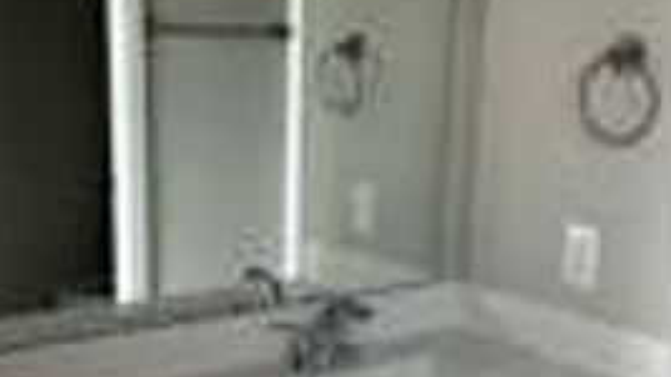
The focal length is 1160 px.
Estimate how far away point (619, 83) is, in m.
2.10
